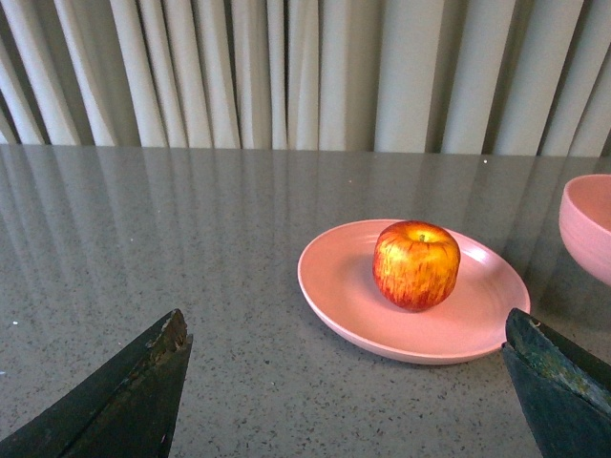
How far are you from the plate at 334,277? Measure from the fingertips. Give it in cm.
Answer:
26.0 cm
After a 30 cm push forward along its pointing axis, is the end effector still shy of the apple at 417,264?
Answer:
no
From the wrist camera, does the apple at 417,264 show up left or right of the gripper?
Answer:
right
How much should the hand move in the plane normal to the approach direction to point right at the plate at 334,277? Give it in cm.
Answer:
1.9 cm to the right; 14.6 cm down
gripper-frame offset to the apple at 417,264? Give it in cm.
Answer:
7.7 cm to the right; 9.5 cm down; 16.1 cm forward
